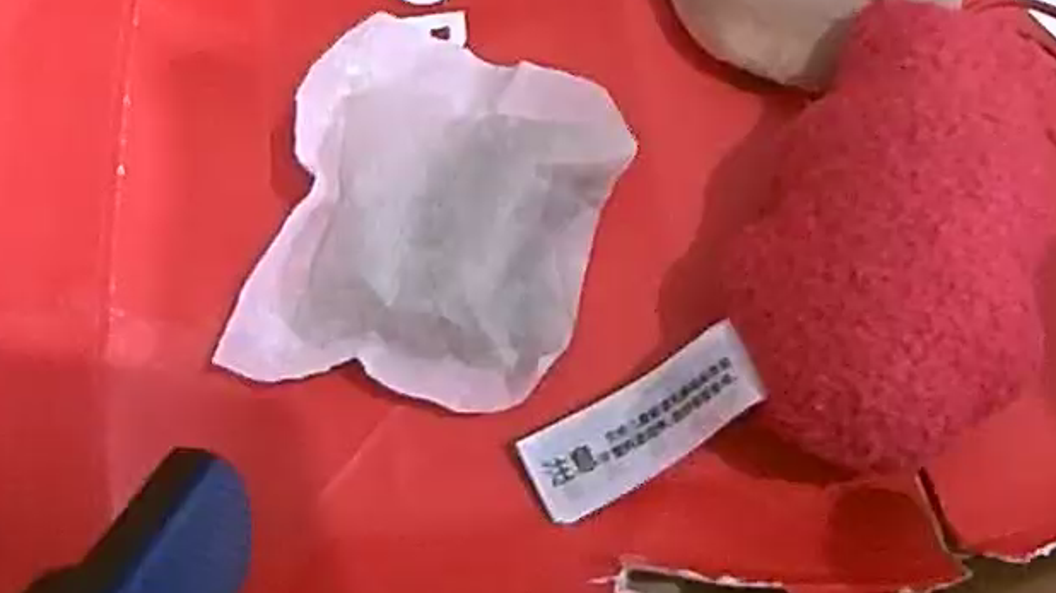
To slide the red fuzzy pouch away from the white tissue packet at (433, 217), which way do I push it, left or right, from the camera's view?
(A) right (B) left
(A) right
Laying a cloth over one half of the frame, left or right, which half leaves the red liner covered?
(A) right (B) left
(B) left
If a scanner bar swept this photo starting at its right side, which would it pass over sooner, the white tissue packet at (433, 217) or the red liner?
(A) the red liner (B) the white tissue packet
(B) the white tissue packet
